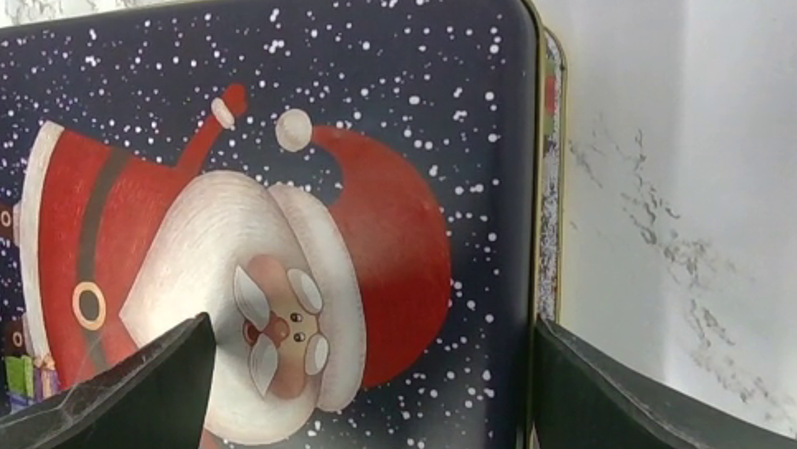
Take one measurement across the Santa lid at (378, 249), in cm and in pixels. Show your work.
True span ~ 5.0 cm
Opposite edges: (323, 126), (423, 348)
Span in pixels = sqrt((423 - 323)**2 + (348 - 126)**2) = 243 px
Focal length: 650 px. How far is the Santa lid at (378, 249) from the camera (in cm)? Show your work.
Depth = focal length * true span / span in pixels = 650 * 5.0 / 243 = 13.4 cm
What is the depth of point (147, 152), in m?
0.16
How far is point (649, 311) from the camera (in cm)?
16.5
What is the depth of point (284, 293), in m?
0.14
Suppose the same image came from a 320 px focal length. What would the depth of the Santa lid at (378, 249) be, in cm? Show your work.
Depth = focal length * true span / span in pixels = 320 * 5.0 / 243 = 6.6 cm
